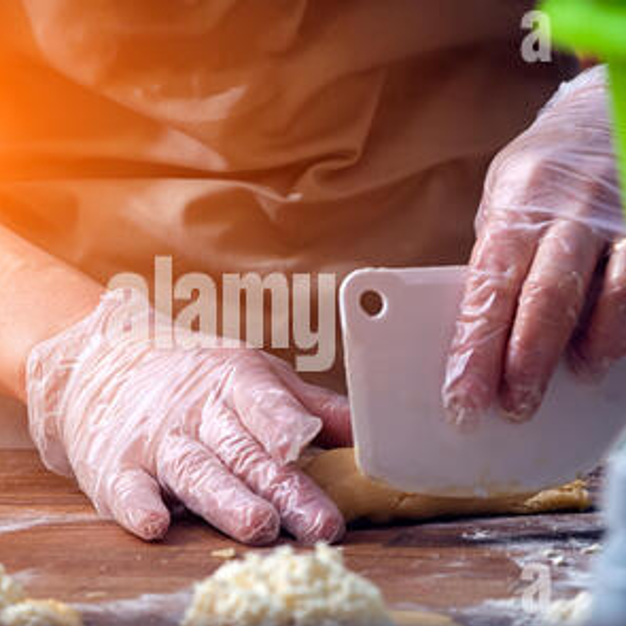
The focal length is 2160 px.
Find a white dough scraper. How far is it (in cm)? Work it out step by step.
Pixel: (419, 414)
Edge pixels: (344, 342), (595, 463)
Span in pixels = sqrt((595 - 344)**2 + (463 - 342)**2) = 279 px
Actual span ~ 11.6 cm
Depth = focal length * actual span / span in pixels = 2160 * 11.6 / 279 = 89.8 cm
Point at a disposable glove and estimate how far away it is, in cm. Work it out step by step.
Pixel: (550, 266)
Edge pixels: (512, 419), (597, 66)
Span in pixels = sqrt((597 - 512)**2 + (419 - 66)**2) = 363 px
Actual span ~ 15.0 cm
Depth = focal length * actual span / span in pixels = 2160 * 15.0 / 363 = 89.3 cm
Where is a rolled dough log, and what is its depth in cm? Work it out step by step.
Pixel: (423, 506)
Edge pixels: (304, 470), (586, 508)
Span in pixels = sqrt((586 - 304)**2 + (508 - 470)**2) = 285 px
Actual span ~ 12.4 cm
Depth = focal length * actual span / span in pixels = 2160 * 12.4 / 285 = 94.0 cm
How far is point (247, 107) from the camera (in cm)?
112.1
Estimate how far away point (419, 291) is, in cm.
88.9
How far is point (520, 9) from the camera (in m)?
1.139
